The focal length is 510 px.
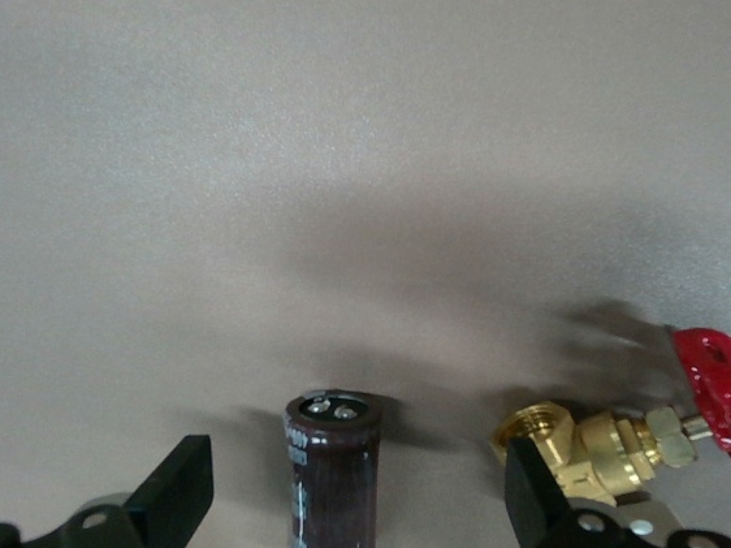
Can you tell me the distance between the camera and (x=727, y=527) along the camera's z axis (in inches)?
6.35

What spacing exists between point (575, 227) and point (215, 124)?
116mm

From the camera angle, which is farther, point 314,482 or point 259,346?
point 259,346

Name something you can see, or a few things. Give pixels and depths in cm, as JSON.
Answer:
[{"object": "brass valve", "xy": [595, 440], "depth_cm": 14.0}, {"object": "electrolytic capacitor", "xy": [333, 477], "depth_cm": 13.8}]

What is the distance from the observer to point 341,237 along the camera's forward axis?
0.16 metres

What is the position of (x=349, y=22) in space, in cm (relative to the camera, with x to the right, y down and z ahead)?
(-0.5, -7.5, 15.1)

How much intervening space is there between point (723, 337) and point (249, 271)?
0.454ft

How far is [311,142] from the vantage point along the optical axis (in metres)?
0.16

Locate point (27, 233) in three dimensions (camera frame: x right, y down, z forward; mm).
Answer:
(-110, -13, 168)

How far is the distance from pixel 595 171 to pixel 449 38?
5.9 cm

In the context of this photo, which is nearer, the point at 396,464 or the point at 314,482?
the point at 314,482

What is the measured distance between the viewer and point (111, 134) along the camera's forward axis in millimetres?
161

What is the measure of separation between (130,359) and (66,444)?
0.04 meters

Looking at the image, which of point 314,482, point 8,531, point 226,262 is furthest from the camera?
point 226,262

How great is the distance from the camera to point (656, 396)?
0.516 ft

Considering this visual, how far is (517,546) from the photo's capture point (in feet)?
0.55

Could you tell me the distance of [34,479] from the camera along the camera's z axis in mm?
181

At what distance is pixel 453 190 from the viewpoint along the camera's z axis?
0.15 metres
